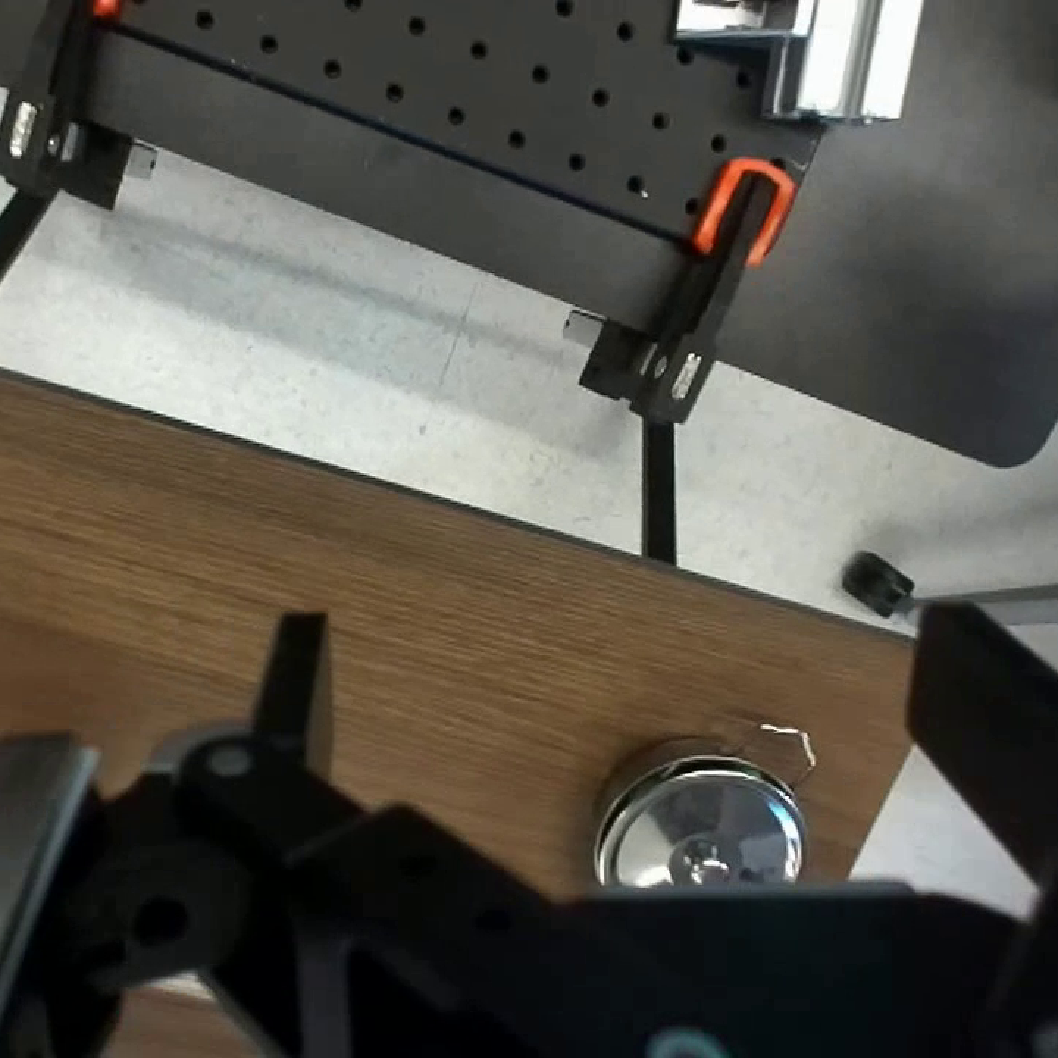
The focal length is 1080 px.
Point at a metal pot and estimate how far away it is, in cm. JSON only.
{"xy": [697, 813], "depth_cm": 50.8}
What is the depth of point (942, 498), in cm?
134.0
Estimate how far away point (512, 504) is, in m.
1.27
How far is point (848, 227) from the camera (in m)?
0.49
